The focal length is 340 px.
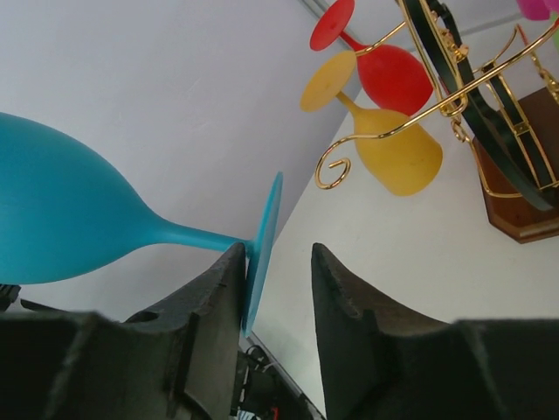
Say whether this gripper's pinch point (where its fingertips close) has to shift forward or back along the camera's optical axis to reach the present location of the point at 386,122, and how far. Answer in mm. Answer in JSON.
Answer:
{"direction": "forward", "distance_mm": 222}

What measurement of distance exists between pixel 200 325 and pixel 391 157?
35.1 cm

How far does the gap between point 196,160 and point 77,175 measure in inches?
25.16

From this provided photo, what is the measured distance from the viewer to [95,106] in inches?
25.92

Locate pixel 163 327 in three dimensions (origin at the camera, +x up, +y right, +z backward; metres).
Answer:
(-0.022, -0.022, -0.063)

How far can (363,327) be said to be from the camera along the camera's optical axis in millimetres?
64

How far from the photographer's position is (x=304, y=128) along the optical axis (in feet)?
2.863

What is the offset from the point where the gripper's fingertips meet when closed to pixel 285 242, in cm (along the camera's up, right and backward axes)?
(-5.8, 0.8, -62.8)

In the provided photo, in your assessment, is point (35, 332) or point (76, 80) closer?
point (35, 332)

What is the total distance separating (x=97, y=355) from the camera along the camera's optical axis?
0.036 meters

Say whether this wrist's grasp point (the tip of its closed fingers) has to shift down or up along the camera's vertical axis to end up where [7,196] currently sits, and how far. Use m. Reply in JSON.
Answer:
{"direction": "up", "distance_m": 0.022}

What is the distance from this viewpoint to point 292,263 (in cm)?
71.8

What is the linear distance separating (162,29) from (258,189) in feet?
1.309

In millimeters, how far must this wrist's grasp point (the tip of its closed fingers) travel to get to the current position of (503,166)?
208

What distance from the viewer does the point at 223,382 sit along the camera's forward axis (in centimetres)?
9.2

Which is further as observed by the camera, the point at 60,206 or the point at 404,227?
the point at 404,227

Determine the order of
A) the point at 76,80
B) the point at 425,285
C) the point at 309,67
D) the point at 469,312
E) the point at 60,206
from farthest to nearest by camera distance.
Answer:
the point at 309,67, the point at 76,80, the point at 425,285, the point at 469,312, the point at 60,206

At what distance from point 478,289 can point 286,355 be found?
33.9 cm

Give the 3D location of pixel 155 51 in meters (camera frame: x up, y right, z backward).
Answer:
(0.322, -0.259, -0.689)

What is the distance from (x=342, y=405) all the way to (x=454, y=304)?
0.390 m

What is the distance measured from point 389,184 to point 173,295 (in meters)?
0.363

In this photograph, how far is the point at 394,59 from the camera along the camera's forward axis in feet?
1.504

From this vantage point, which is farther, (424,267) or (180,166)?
(180,166)

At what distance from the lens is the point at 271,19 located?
78.7 cm

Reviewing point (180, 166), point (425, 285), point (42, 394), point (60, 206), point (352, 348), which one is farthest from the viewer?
point (180, 166)

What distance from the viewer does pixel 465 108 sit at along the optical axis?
242 mm

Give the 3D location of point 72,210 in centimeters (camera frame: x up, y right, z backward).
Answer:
(0.0, -8.5, -13.7)
